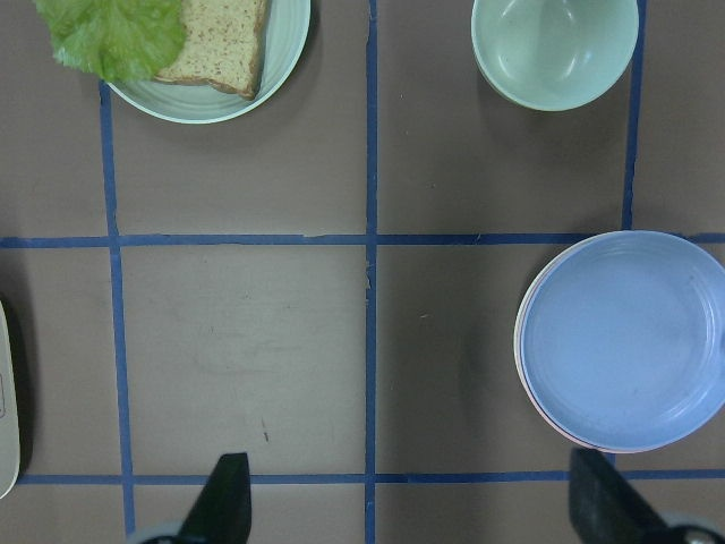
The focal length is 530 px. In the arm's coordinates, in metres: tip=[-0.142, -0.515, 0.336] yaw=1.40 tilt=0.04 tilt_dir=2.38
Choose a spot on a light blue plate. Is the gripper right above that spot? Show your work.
Light blue plate: at (620, 333)
Spot straight below the gripper: (373, 304)
Offset right in the picture ~ 0.234 m
Offset up in the picture ~ -0.033 m
Picture right, in the arm's axes = (cos(yaw), sin(yaw)) = (cos(1.40), sin(1.40)) = (0.170, 0.985)
Picture up, in the arm's axes = (-sin(yaw), cos(yaw)) = (-0.985, 0.170)
Move = offset right * picture right + offset up * picture up = 0.234 * (0.170, 0.985) + (-0.033) * (-0.985, 0.170) = (0.072, 0.225) m
Goal = tip + move = (-0.142, -0.515) + (0.072, 0.225) = (-0.070, -0.290) m
Length of the move = sqrt(0.072**2 + 0.225**2) = 0.236 m
Lined up (within 0.02 m)? 0.236 >= 0.02, so no
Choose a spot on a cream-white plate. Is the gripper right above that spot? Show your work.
Cream-white plate: at (195, 104)
Spot straight below the gripper: (373, 304)
Offset right in the picture ~ -0.156 m
Offset up in the picture ~ 0.186 m
Picture right, in the arm's axes = (cos(yaw), sin(yaw)) = (cos(1.40), sin(1.40)) = (0.170, 0.985)
Picture up, in the arm's axes = (-sin(yaw), cos(yaw)) = (-0.985, 0.170)
Move = offset right * picture right + offset up * picture up = -0.156 * (0.170, 0.985) + 0.186 * (-0.985, 0.170) = (-0.210, -0.122) m
Goal = tip + move = (-0.142, -0.515) + (-0.210, -0.122) = (-0.352, -0.637) m
Length of the move = sqrt((-0.210)**2 + (-0.122)**2) = 0.243 m
Lined up (within 0.02 m)? 0.243 >= 0.02, so no
